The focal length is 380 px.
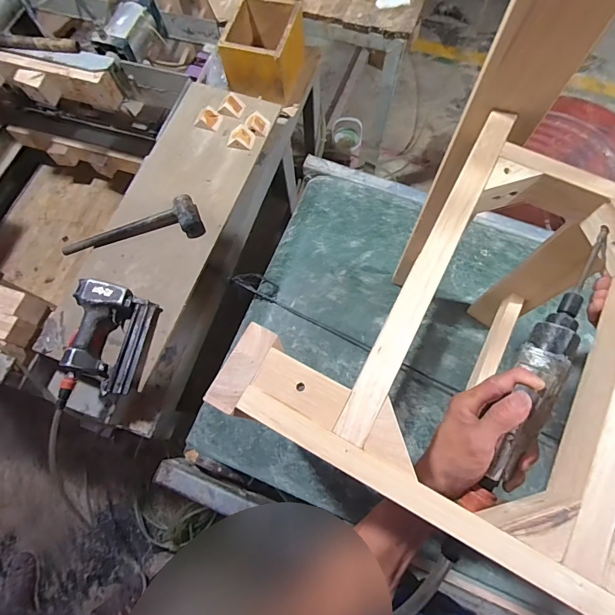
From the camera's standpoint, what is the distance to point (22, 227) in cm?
155.0

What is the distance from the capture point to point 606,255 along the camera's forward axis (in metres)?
0.412

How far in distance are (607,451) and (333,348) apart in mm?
629

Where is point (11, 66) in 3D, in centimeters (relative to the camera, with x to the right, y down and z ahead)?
(-88.3, -71.9, 114.2)

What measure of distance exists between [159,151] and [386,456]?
1012mm

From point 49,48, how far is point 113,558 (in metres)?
1.585

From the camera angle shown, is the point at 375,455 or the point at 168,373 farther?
the point at 168,373

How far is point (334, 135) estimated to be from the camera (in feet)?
5.684

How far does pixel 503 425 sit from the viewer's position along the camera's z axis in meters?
0.348

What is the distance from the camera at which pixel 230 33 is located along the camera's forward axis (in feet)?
3.412

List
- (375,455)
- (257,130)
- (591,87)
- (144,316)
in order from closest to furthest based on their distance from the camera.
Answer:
(375,455), (144,316), (257,130), (591,87)

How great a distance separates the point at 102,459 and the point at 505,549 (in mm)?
1456

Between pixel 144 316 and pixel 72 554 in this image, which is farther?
pixel 72 554

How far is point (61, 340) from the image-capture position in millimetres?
855

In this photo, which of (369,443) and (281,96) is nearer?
(369,443)

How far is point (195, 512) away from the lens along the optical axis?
1321 millimetres

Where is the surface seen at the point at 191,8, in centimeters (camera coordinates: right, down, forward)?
(-61.6, -158.3, 203.1)

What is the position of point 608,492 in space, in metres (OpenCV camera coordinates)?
(0.234, 0.144, 0.298)

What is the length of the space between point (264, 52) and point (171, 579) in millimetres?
1655

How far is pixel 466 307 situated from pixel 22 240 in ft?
5.446

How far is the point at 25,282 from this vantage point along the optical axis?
1492 mm

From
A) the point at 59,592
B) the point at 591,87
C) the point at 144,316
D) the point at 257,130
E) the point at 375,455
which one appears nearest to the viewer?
the point at 375,455

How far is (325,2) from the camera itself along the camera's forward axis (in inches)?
43.85
